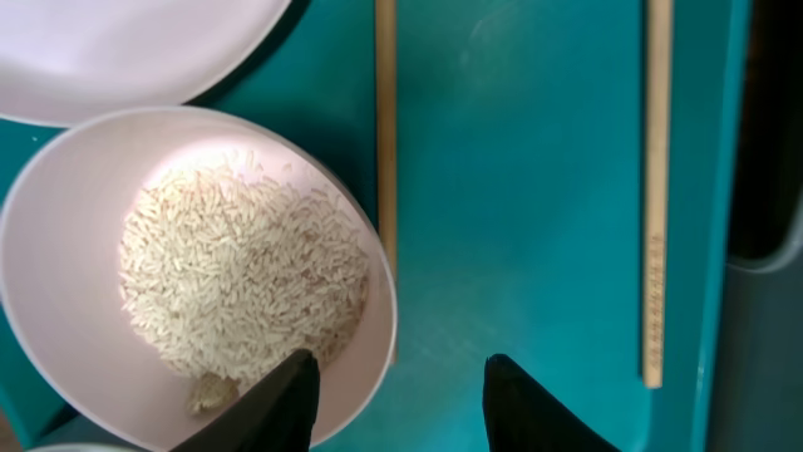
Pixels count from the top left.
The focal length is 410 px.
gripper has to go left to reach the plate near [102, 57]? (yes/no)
yes

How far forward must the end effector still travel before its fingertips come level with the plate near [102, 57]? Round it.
8 cm

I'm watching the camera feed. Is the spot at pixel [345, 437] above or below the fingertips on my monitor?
below

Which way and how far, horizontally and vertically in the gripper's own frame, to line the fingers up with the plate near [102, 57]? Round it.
left 11 cm and up 6 cm

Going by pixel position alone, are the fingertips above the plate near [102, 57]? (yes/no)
no

